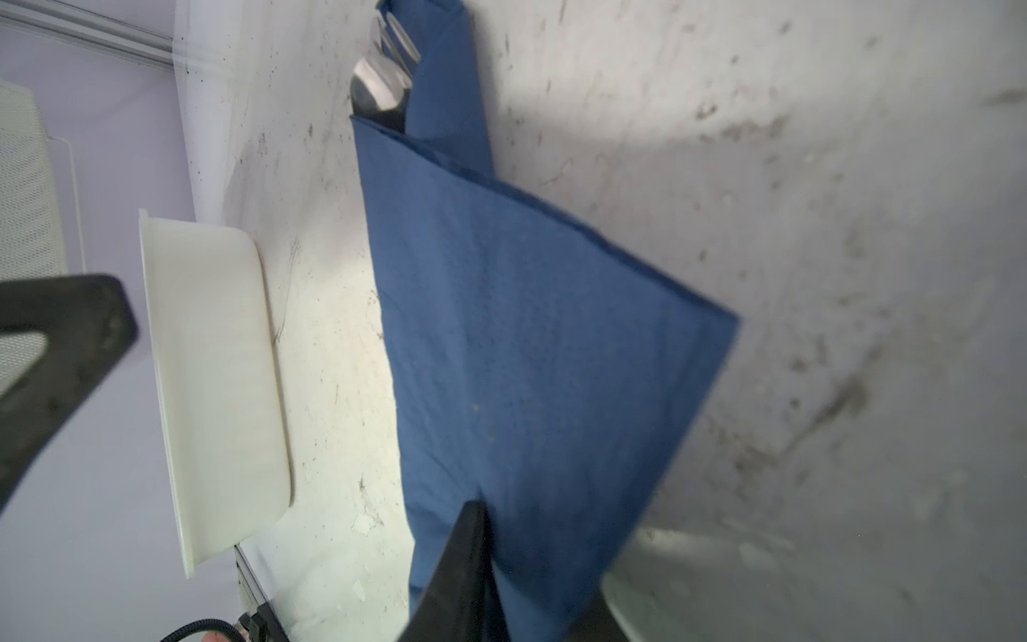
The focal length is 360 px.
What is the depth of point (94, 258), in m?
0.50
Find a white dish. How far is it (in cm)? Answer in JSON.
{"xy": [217, 361], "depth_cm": 24.7}
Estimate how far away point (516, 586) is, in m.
0.08
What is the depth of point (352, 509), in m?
0.20
